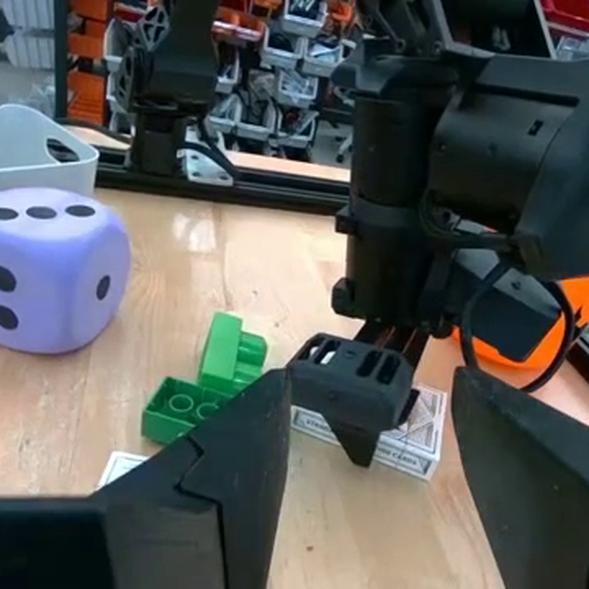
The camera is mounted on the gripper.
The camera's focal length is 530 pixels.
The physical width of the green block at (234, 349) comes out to 37 millimeters.
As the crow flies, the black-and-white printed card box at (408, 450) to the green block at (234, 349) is 122 millimeters.
